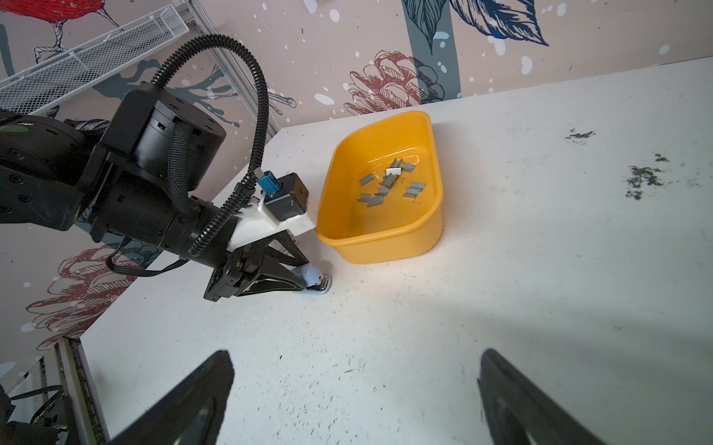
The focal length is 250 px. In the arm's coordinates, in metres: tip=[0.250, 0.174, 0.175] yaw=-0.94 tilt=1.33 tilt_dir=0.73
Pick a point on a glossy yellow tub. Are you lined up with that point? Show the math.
Glossy yellow tub: pixel (377, 235)
Where the gripper would land if lowered vertically: (437, 439)
Error right in the image ≈ -0.011 m
Error up in the image ≈ 0.150 m
Image right, in the arm's axes = (cos(yaw), sin(yaw)) = (cos(-0.94), sin(-0.94)) = (0.590, -0.808)
Image up, in the arm's axes = (-sin(yaw), cos(yaw)) = (0.808, 0.590)
Move = error right · image right + error up · image up = -0.011 · (0.590, -0.808) + 0.150 · (0.808, 0.590) = (0.115, 0.097) m
New position = tip + move = (0.250, 0.174) + (0.115, 0.097) = (0.365, 0.271) m
Length of the move = √(0.115² + 0.097²) = 0.150 m
Lined up (within 0.02 m)? 0.150 ≥ 0.02, so no
